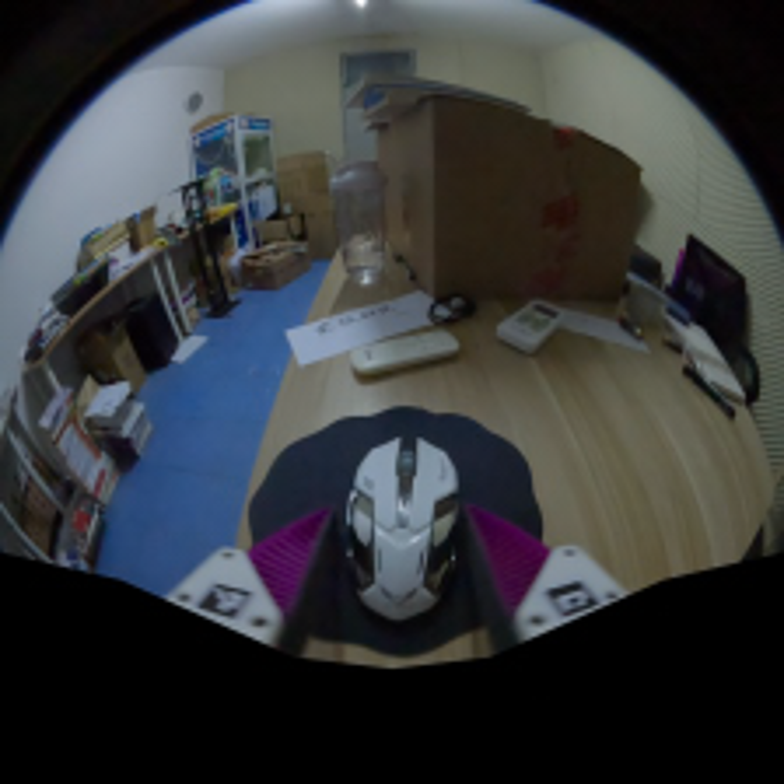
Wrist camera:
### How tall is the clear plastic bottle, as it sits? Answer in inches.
7.8 in

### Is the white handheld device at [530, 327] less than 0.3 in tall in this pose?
No

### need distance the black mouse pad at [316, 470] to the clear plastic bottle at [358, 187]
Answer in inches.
15.9 in

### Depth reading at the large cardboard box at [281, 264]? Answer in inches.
89.0 in

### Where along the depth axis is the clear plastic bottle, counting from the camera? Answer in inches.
15.3 in

